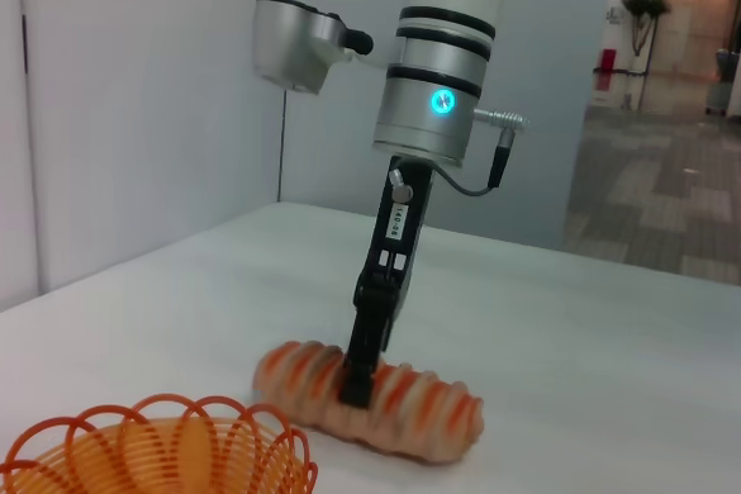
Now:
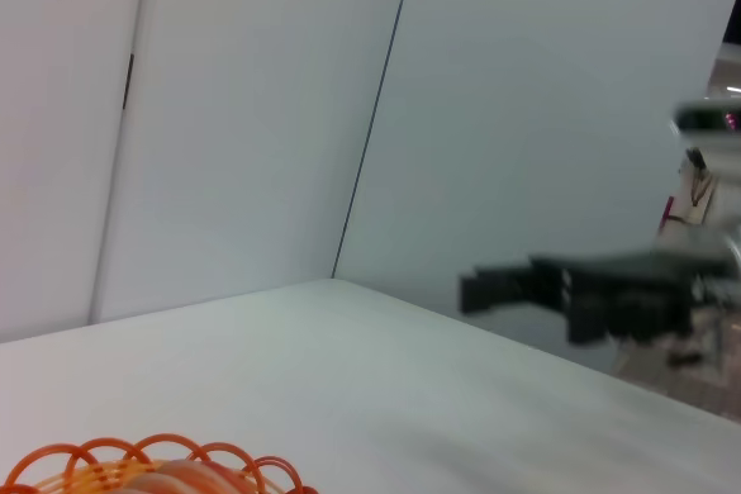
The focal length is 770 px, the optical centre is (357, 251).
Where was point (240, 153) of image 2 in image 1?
[157, 96]
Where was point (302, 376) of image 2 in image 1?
[258, 306]
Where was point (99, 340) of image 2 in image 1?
[53, 306]
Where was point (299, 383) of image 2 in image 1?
[257, 312]
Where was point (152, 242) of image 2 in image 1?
[86, 201]
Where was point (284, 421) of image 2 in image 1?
[246, 351]
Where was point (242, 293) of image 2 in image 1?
[189, 233]
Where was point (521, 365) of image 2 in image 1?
[468, 255]
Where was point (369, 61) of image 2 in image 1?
out of view
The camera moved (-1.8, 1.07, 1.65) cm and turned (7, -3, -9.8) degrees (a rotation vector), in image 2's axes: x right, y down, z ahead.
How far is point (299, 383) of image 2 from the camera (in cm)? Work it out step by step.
Match in image 1: (257, 312)
Lens distortion: small
Corrected for the turn = (257, 312) rotated by (-7, 3, 9.8) degrees = (279, 392)
Shift in x = 279 - 299 = -20 px
Pixels from centre = 279 - 357 = -78 px
Depth = (focal length · move right - pixels from centre · move ahead) / shift = (770 · (-1.8) - (-78) · 1.65) / (-20) = (-1386 - (-128.7)) / (-20) = -1257.3 / (-20) = 62.9 cm
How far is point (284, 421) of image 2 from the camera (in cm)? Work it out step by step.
Match in image 1: (246, 351)
Lens distortion: small
Corrected for the turn = (246, 351) rotated by (-7, 3, 9.8) degrees = (261, 430)
Shift in x = 261 - 284 = -23 px
Pixels from centre = 261 - 357 = -96 px
Depth = (focal length · move right - pixels from centre · move ahead) / shift = (770 · (-1.8) - (-96) · 1.65) / (-23) = (-1386 - (-158.4)) / (-23) = -1227.6 / (-23) = 53.4 cm
